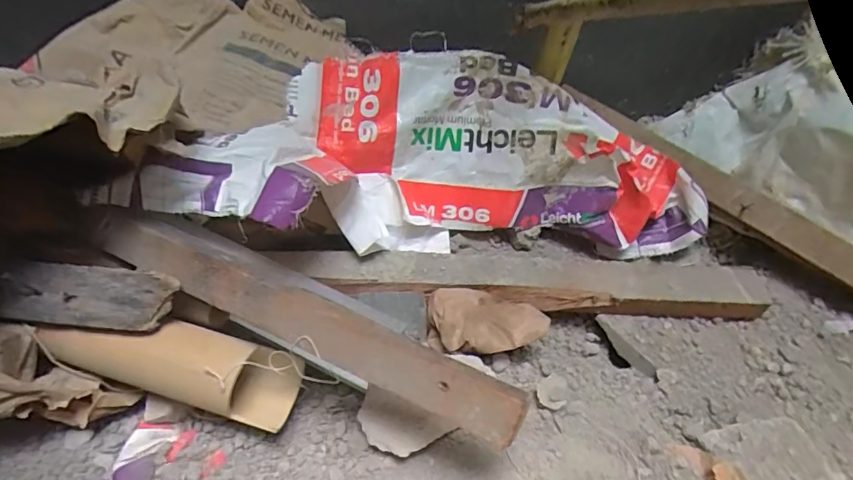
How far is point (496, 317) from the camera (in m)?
0.530
